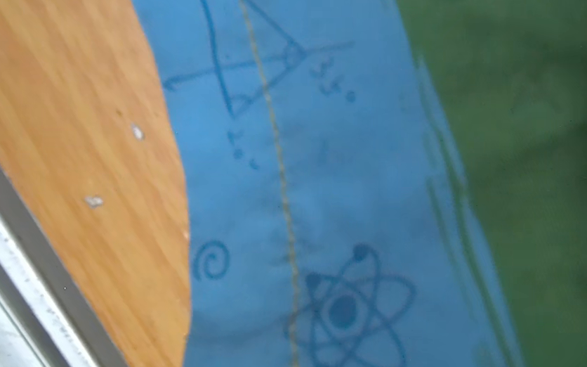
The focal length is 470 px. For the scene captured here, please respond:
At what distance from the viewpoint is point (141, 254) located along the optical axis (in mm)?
118

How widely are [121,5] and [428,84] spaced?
0.062 metres

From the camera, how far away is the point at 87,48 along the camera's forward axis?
10.5 cm

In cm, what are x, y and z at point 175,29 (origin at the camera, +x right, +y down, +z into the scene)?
(-2.3, -2.7, 9.6)

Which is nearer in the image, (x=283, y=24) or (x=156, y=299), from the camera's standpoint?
(x=283, y=24)

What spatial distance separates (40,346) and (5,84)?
69 mm

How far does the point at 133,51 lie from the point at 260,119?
3.0 cm

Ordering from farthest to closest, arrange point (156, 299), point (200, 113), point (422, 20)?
1. point (156, 299)
2. point (200, 113)
3. point (422, 20)

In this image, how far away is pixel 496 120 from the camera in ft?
0.258

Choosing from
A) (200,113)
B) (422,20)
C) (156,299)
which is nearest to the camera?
(422,20)

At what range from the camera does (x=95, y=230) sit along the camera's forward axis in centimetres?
12.0

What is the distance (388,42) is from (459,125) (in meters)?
0.017

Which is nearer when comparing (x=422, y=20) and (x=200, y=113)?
(x=422, y=20)

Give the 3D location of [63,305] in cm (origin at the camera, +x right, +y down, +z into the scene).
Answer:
(-6.5, 3.2, 13.0)

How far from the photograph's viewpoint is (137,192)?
11.3 centimetres

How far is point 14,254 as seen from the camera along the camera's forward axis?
0.417 ft

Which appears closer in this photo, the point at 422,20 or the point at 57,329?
the point at 422,20

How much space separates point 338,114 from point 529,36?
0.032m

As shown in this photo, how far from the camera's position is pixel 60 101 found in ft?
0.364

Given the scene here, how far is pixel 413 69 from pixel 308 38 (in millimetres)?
19

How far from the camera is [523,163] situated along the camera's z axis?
79mm

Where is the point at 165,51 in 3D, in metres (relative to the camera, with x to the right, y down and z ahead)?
(-0.026, -0.024, 0.098)

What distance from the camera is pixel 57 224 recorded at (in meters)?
0.122
